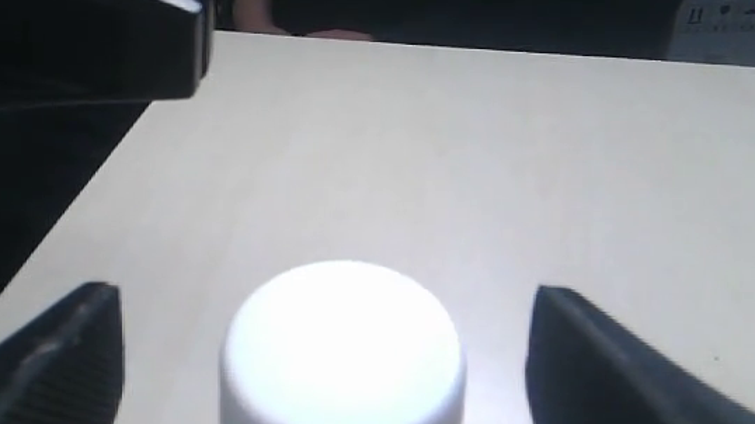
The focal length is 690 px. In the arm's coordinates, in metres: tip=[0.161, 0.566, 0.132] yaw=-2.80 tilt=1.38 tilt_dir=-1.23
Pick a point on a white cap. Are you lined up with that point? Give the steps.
White cap: at (343, 365)
Where the gripper would land if lowered vertically: (330, 331)
Offset right in the image ≈ 0.003 m
Offset up in the image ≈ -0.014 m
Image right, in the arm's axes = (cos(yaw), sin(yaw)) = (cos(-2.80), sin(-2.80)) = (-0.942, -0.335)
Image up, in the arm's axes = (-sin(yaw), cos(yaw)) = (0.335, -0.942)
Move = offset right · image right + offset up · image up = 0.003 · (-0.942, -0.335) + (-0.014) · (0.335, -0.942) = (-0.008, 0.012) m
New position = tip + move = (0.161, 0.566) + (-0.008, 0.012) = (0.153, 0.578) m
Distance to move = √((-0.008)² + 0.012²) = 0.014 m
Lined up (within 0.02 m)? 0.014 < 0.02, so yes
